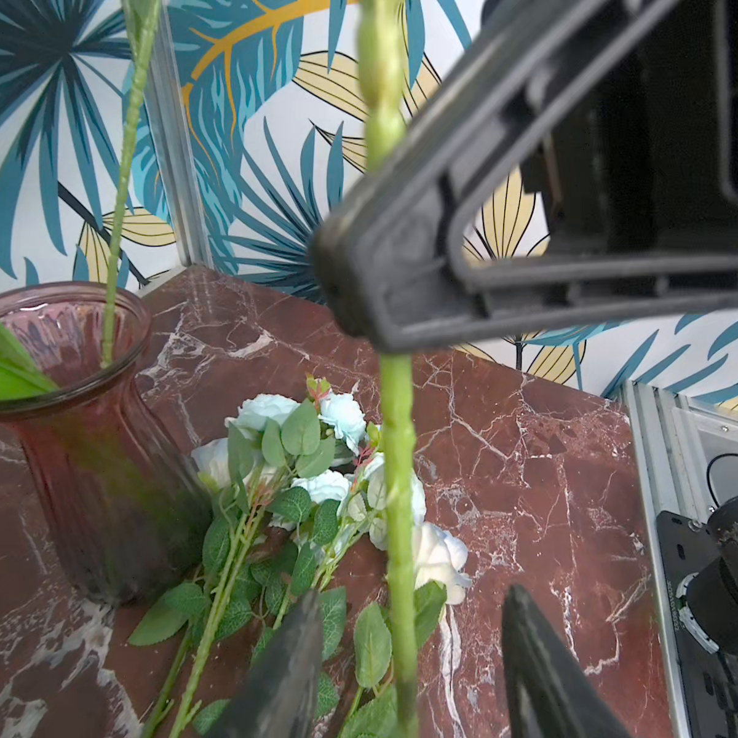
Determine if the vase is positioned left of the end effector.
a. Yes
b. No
a.
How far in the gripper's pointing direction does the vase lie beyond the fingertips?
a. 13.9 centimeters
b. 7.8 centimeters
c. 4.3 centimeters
a.
